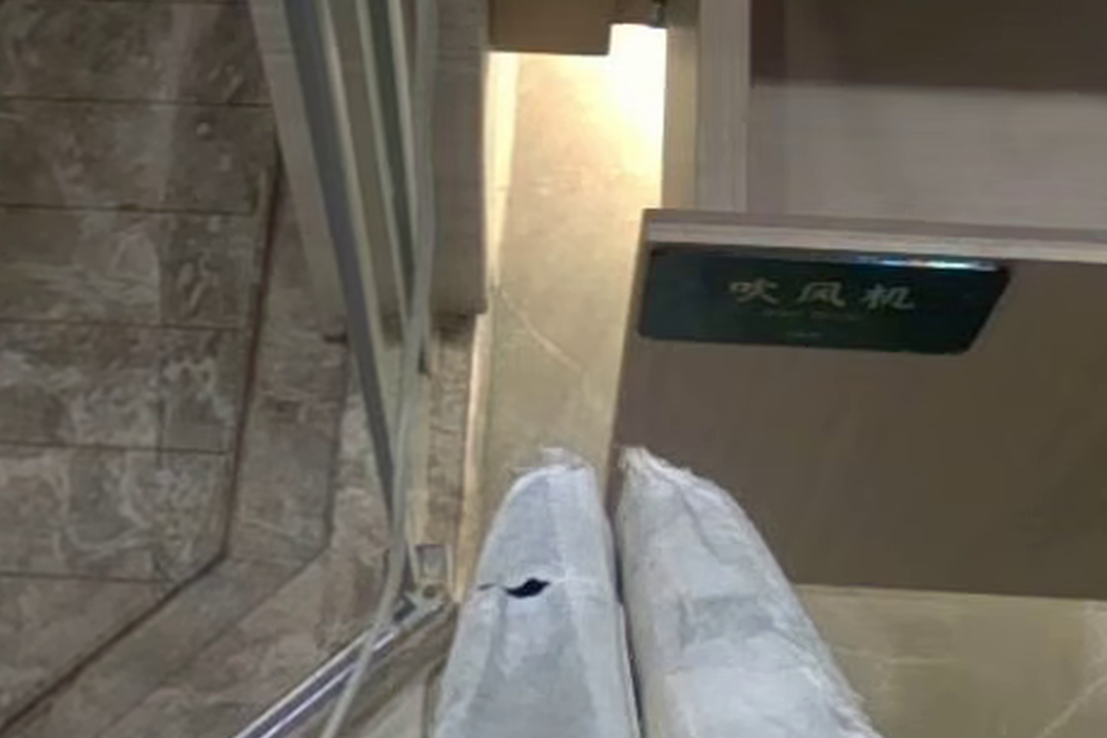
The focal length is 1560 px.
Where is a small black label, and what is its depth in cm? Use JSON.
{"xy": [720, 295], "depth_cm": 39.0}
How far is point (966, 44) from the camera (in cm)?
59.3
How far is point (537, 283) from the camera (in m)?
0.822
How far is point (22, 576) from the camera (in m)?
0.738
